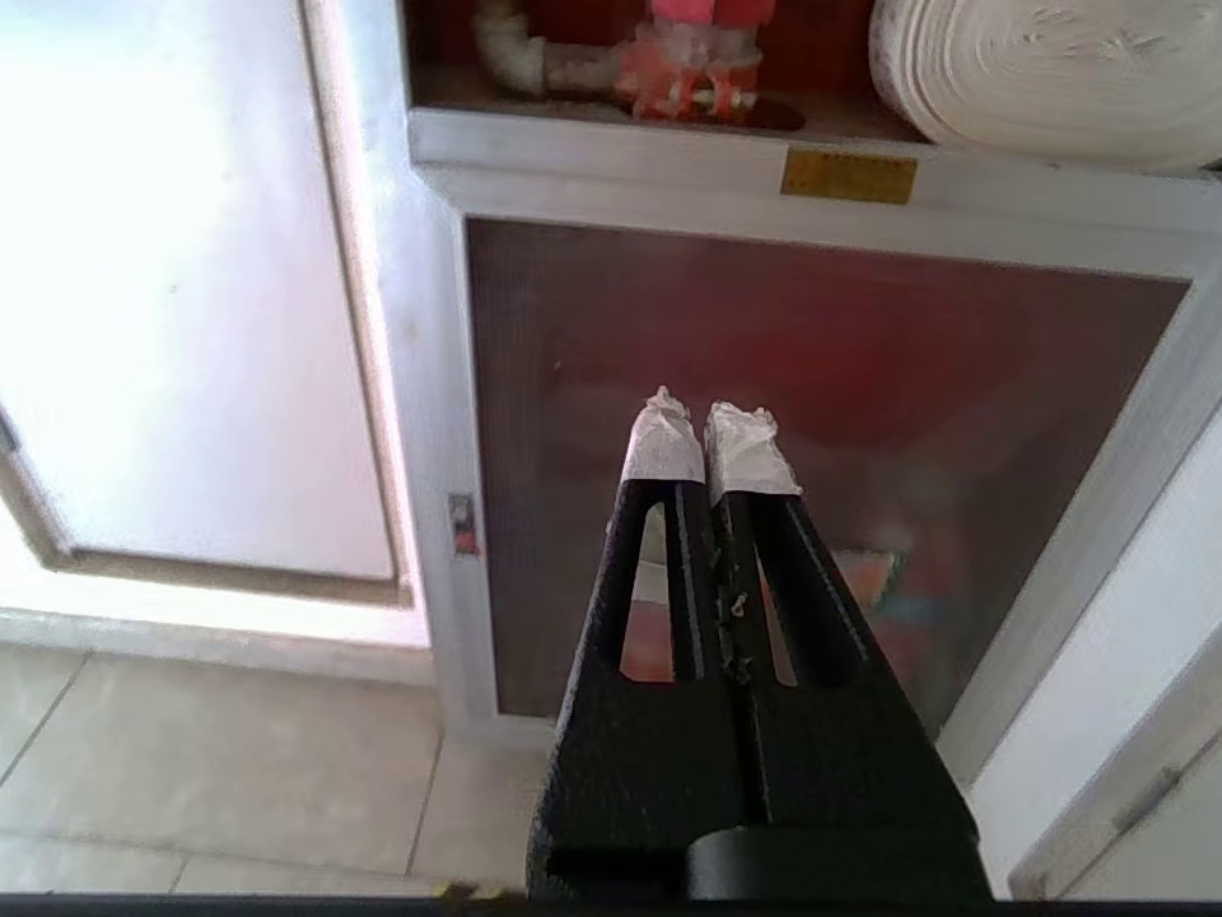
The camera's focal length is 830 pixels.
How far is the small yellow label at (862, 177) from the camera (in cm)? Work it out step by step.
Actual size ≈ 9.3 cm
Edge pixels: (784, 170), (912, 182)
Size in pixels = sqrt((912 - 784)^2 + (182 - 170)^2) = 129 px
Distance from the camera = focal length * actual size / size in pixels = 830 * 9.3 / 129 = 59.8 cm
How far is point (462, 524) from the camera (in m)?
0.844
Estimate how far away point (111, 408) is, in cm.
106.8
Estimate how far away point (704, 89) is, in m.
0.609
